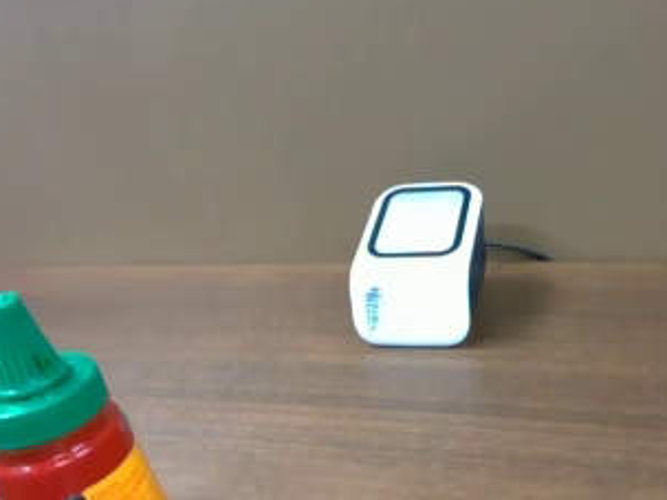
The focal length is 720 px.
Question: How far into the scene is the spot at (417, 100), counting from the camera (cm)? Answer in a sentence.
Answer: The spot at (417, 100) lies at roughly 61.0 cm from the camera.

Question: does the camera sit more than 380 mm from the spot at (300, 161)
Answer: Yes.

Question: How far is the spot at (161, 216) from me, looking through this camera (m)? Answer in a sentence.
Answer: The range from the camera to the spot at (161, 216) is 0.768 m.

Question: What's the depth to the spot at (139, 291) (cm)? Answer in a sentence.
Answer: The spot at (139, 291) is at a depth of 73.0 cm.

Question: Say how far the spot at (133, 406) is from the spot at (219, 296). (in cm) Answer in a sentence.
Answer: distance from the spot at (133, 406) to the spot at (219, 296) is roughly 17.5 cm

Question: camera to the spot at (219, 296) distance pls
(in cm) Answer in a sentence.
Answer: From where the picture was taken, the spot at (219, 296) is about 68.0 cm away.

